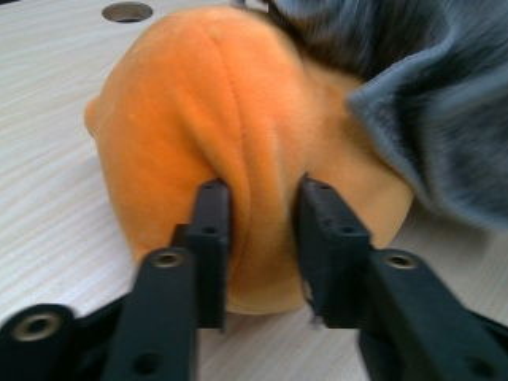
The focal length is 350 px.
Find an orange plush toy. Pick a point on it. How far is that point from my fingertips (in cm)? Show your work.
Where the fingertips would meet: pixel (264, 210), depth ≈ 11.2 cm
Orange plush toy: pixel (218, 105), depth ≈ 9.4 cm
Forward = object depth - fingertip depth = 9.4 - 11.2 = -1.8 cm
Right of the fingertips ≈ -1.4 cm
Down from the fingertips ≈ -3.0 cm
Distance = sqrt(forward^2 + right^2 + down^2) = sqrt((-1.8)^2 + (-1.4)^2 + (-3.0)^2) = 3.8 cm
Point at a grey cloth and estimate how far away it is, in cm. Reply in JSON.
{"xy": [456, 59], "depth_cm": 11.2}
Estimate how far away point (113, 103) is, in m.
0.11
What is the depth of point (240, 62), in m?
0.09
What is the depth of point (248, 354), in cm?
14.1
